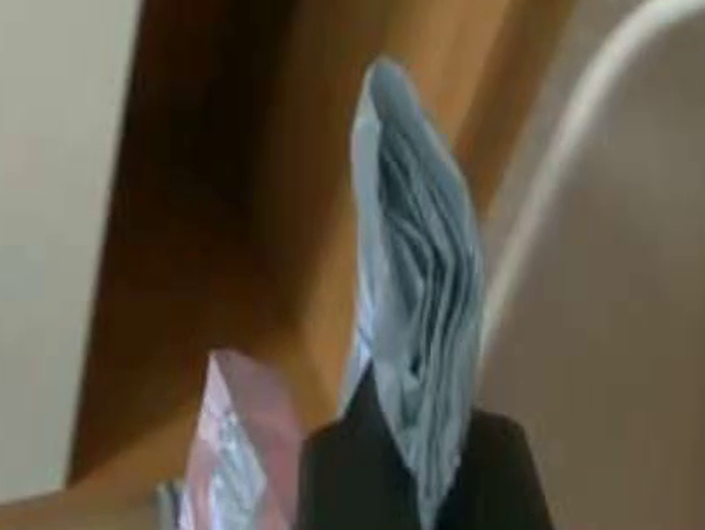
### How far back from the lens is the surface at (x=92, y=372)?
56.2 centimetres

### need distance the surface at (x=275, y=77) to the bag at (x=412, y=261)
57.4 centimetres

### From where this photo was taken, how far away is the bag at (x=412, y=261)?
12.4 centimetres

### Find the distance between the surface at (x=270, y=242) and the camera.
69.7 centimetres

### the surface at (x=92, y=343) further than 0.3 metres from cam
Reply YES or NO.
YES

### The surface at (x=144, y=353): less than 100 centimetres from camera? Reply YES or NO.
YES

